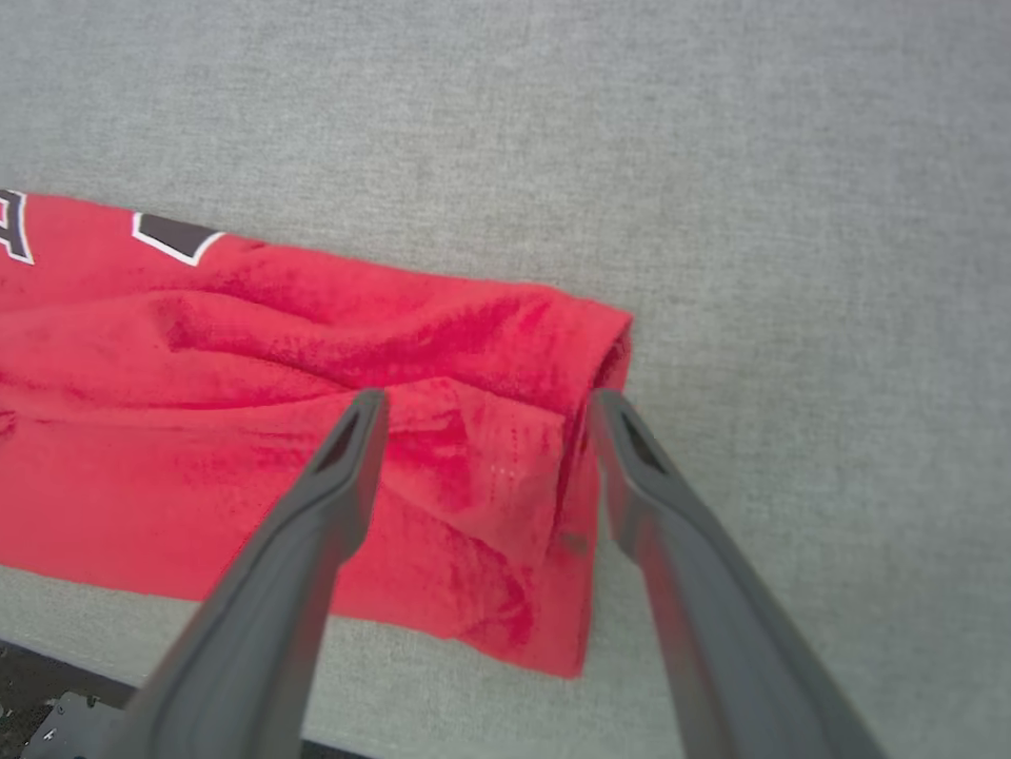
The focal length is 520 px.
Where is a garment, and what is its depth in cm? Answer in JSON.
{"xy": [108, 359], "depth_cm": 17.8}
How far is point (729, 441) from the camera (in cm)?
15.6
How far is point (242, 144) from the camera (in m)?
0.197
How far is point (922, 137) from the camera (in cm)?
15.9
